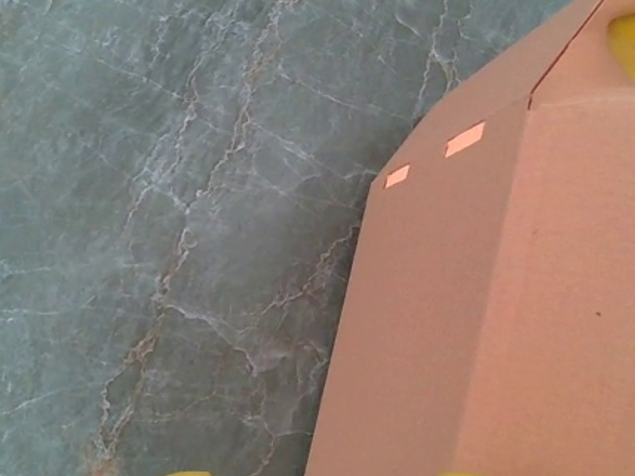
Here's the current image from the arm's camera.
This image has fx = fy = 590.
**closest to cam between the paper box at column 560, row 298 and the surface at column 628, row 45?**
The paper box at column 560, row 298.

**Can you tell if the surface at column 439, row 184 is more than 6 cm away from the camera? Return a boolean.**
True

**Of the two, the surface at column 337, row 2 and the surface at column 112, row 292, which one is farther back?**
The surface at column 337, row 2.

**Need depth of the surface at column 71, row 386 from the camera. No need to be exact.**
Roughly 19 cm.

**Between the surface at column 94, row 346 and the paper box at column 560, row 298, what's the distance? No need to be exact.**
Roughly 15 cm.

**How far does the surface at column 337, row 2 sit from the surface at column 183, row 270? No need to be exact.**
Roughly 12 cm.

